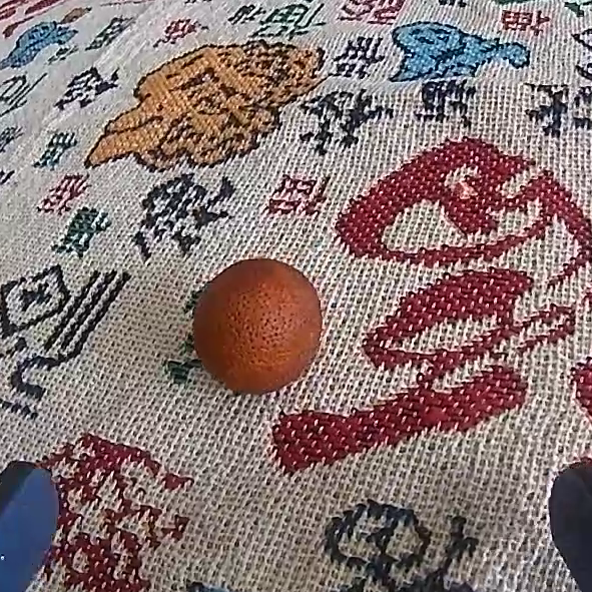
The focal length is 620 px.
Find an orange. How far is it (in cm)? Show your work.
Pixel: (258, 326)
Endpoints: (257, 258), (257, 394)
Span in pixels = 394 - 258 = 136 px
Real span ≈ 3.2 cm
Depth = focal length * real span / span in pixels = 620 * 3.2 / 136 = 14.6 cm
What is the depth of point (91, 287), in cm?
19.0
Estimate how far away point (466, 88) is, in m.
0.198
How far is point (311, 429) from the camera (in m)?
0.144
